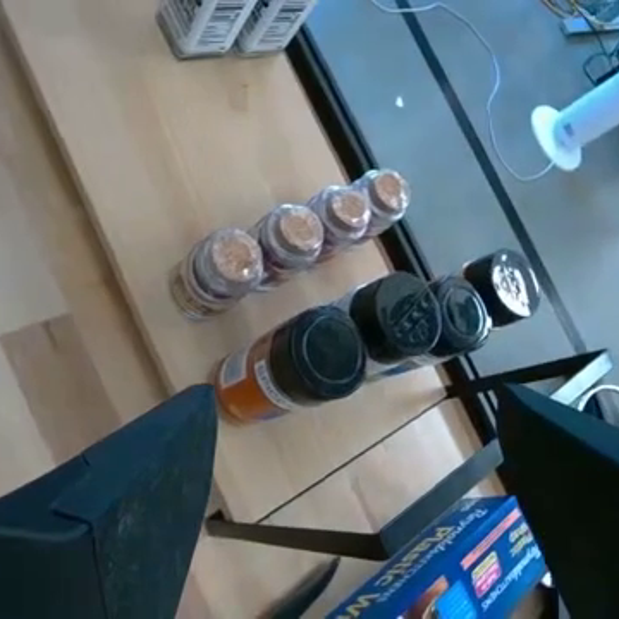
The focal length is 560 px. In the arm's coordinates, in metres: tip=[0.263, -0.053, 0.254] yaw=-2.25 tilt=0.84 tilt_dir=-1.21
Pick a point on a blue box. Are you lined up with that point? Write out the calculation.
Blue box: pixel (453, 568)
Going straight down, the gripper lands at: (104, 475)
Offset right in the picture ~ 0.221 m
Offset up in the picture ~ -0.056 m
Picture right, in the arm's axes = (cos(yaw), sin(yaw)) = (cos(-2.25), sin(-2.25)) = (-0.628, -0.778)
Picture up, in the arm's axes = (-sin(yaw), cos(yaw)) = (0.778, -0.628)
Move = offset right * picture right + offset up * picture up = 0.221 * (-0.628, -0.778) + (-0.056) * (0.778, -0.628) = (-0.182, -0.137) m
New position = tip + move = (0.263, -0.053) + (-0.182, -0.137) = (0.081, -0.190) m
Distance to move = sqrt((-0.182)**2 + (-0.137)**2) = 0.228 m
Lined up (within 0.02 m)? 0.228 >= 0.02, so no
